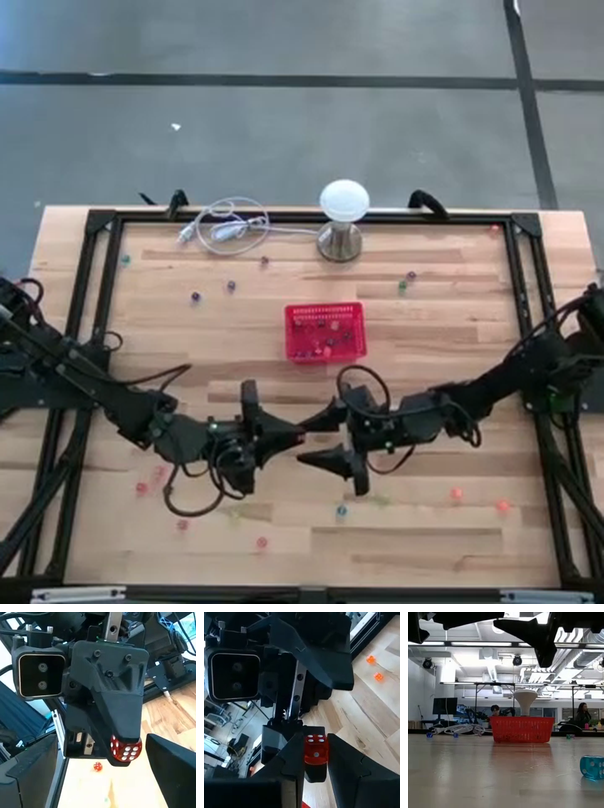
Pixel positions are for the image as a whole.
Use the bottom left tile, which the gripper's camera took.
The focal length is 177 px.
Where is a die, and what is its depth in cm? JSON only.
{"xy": [124, 750], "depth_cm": 9.8}
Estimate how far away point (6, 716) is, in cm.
237.4
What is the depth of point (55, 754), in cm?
9.9
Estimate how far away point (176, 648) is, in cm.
43.7
